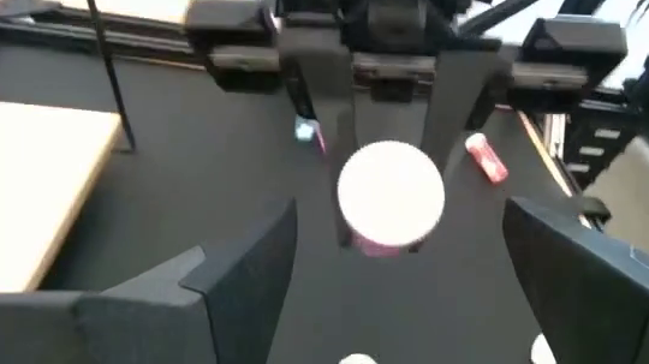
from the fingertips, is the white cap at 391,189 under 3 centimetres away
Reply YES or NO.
YES.
